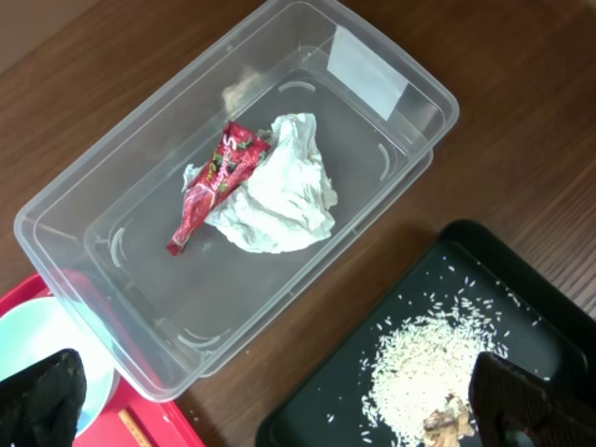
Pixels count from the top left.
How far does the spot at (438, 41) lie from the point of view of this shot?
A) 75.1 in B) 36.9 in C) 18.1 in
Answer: C
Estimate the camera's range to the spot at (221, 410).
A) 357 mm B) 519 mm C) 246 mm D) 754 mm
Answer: A
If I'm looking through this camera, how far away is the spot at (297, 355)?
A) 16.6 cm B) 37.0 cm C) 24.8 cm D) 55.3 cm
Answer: B
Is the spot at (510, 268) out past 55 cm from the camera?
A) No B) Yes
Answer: A
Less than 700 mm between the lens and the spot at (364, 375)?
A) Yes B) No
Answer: A
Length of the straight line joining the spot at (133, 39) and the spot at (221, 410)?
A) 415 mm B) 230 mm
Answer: A
